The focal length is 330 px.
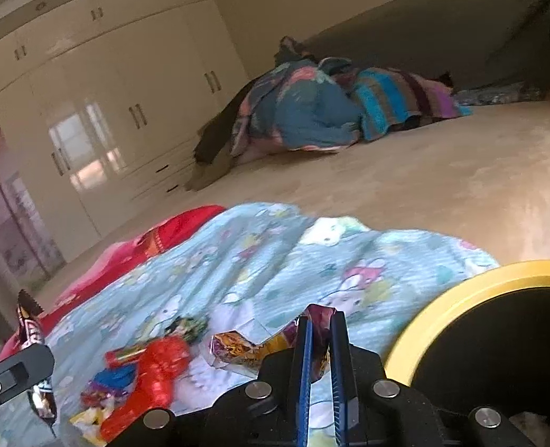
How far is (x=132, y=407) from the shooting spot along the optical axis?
0.923 feet

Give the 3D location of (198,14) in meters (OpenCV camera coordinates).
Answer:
(-0.839, -2.138, 2.775)

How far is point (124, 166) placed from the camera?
2.663 metres

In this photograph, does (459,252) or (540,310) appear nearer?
(540,310)

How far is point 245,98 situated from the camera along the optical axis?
1.492m

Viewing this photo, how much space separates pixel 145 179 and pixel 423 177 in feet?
8.649

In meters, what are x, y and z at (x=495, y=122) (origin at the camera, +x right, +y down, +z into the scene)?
(0.639, -0.319, 0.770)

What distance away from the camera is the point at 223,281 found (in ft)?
1.755

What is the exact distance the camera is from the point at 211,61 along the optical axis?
9.605 ft

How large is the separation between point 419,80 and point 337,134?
38.1 centimetres

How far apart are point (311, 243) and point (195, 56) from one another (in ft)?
9.938

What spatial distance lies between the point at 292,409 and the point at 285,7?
2.821 meters

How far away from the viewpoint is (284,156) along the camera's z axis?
1.465 m

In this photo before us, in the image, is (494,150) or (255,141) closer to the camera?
(494,150)

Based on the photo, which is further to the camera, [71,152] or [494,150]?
[71,152]

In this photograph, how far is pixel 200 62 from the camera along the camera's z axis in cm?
287.9

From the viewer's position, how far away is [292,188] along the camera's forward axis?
948 millimetres
